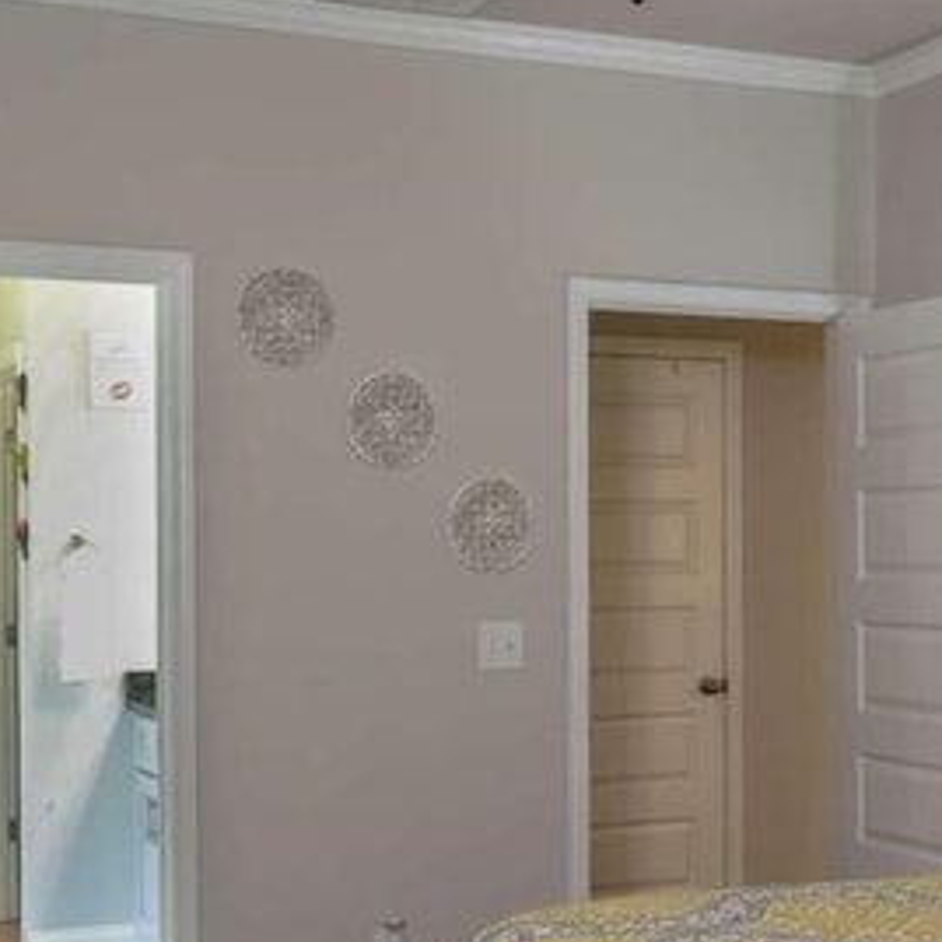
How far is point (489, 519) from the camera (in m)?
4.527
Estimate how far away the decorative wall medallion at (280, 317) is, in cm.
429.7
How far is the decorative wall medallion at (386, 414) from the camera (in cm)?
441.0
